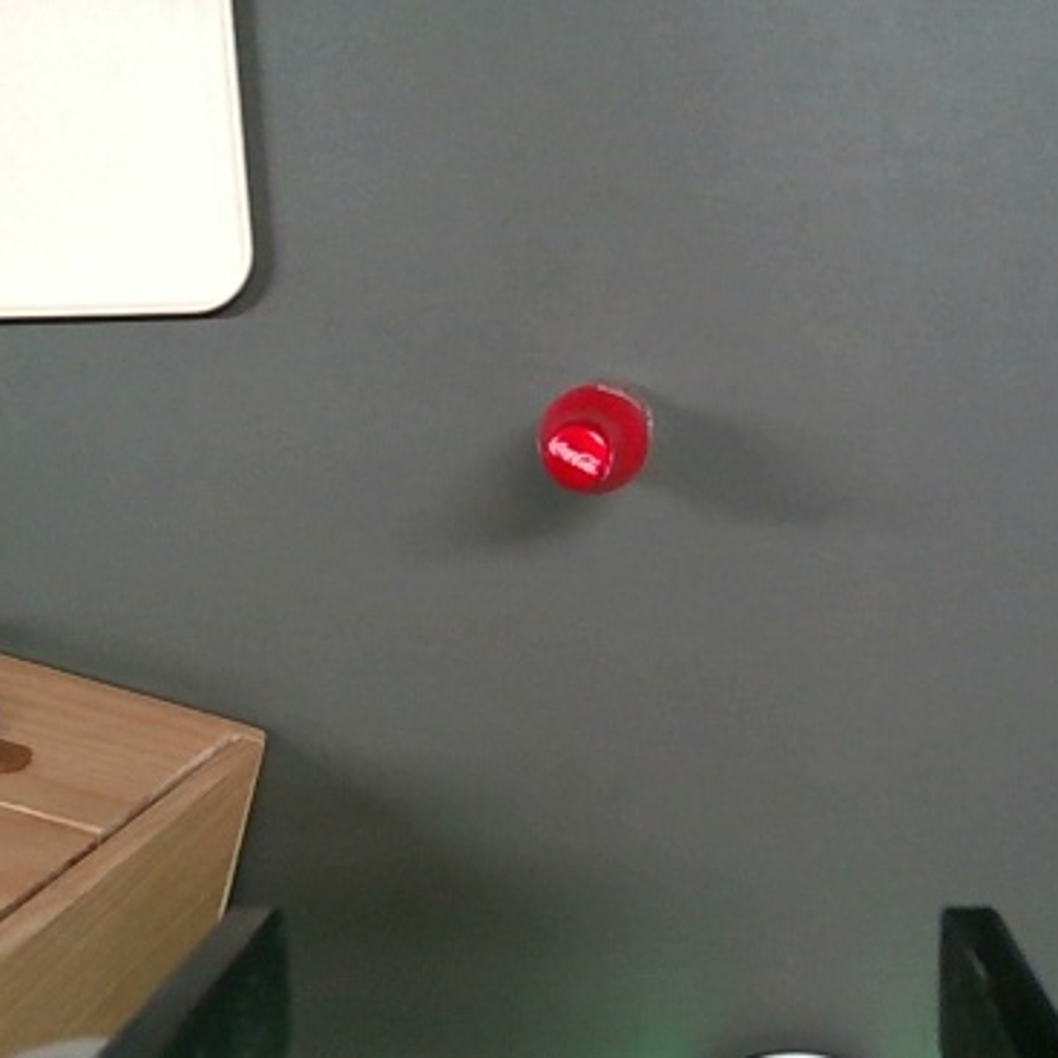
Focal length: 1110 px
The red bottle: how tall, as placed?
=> 16.2 cm.
